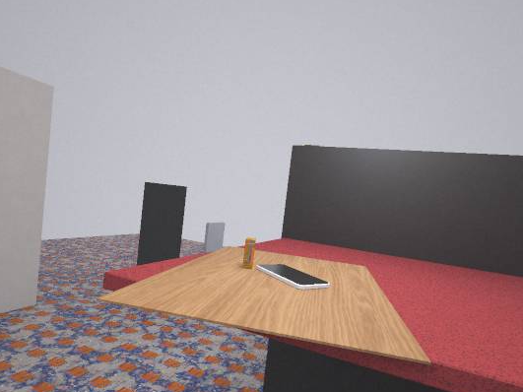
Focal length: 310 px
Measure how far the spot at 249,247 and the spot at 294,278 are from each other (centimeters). 11
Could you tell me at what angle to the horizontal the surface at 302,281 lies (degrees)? 1
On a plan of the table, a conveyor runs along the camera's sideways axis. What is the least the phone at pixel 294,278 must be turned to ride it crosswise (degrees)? 31
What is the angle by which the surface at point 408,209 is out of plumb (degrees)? 0
